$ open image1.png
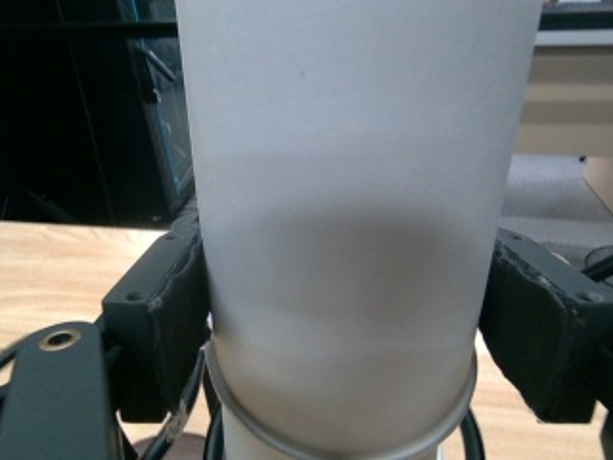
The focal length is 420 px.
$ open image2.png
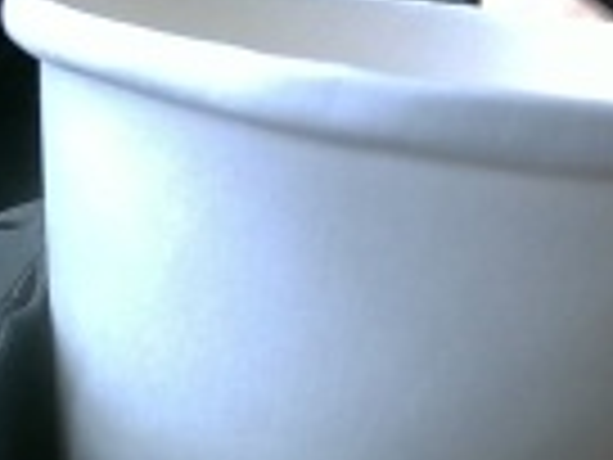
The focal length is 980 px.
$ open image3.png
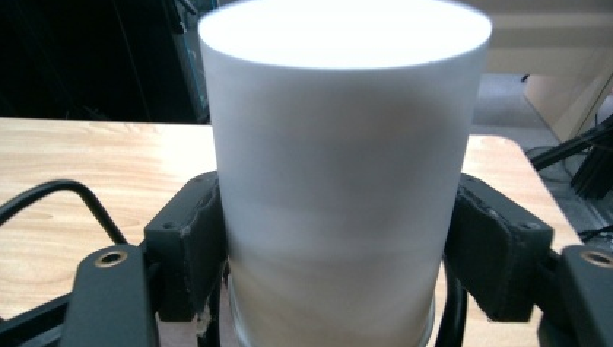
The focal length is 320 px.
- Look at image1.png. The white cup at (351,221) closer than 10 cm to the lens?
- yes
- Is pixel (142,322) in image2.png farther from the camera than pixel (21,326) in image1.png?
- no
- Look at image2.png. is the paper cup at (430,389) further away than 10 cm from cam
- no
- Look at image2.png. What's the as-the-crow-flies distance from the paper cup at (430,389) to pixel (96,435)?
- ~2.7 cm
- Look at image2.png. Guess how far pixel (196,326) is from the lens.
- ~6.0 cm
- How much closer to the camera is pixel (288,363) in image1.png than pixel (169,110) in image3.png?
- 134.7 cm
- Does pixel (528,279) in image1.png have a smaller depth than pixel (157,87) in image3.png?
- yes
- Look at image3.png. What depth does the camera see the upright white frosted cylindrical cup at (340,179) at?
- ~5.8 cm
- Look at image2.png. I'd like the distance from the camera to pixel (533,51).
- ~10.0 cm
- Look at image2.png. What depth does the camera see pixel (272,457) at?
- ~6.1 cm
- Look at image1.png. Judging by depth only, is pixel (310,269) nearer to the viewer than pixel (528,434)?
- yes
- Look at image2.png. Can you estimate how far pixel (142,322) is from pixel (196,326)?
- ~0.5 cm
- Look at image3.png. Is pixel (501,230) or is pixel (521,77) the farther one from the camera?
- pixel (521,77)
